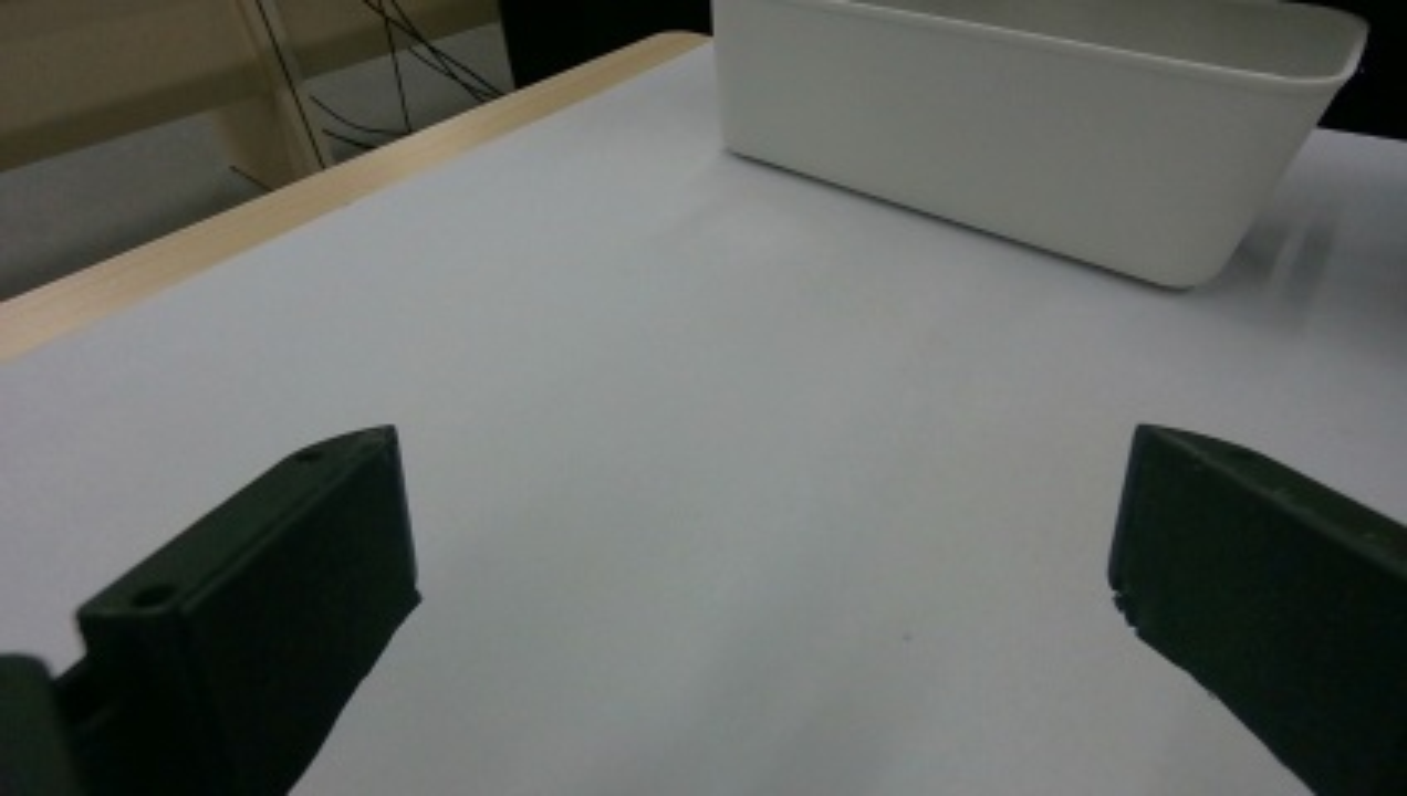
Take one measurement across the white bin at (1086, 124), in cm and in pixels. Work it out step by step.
Real size ≈ 25.9 cm
Opposite edges: (728, 144), (1299, 144)
Size in pixels = 1299 − 728 = 571 px
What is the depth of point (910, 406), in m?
0.272
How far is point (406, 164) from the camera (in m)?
0.468
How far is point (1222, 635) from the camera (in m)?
0.077
